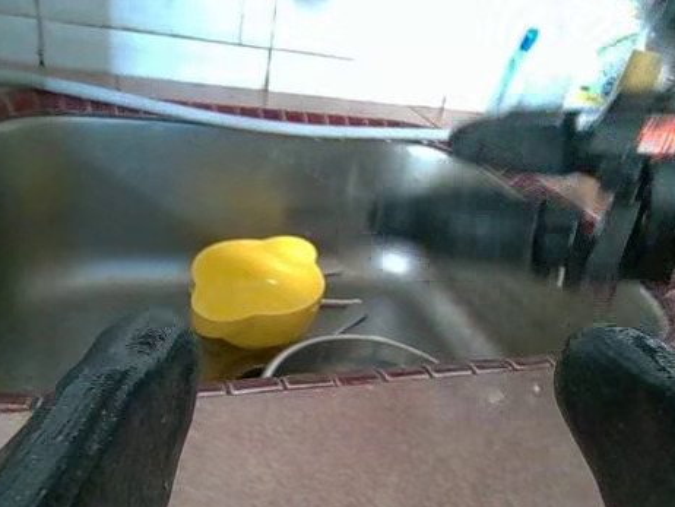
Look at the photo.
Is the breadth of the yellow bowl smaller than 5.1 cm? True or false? false
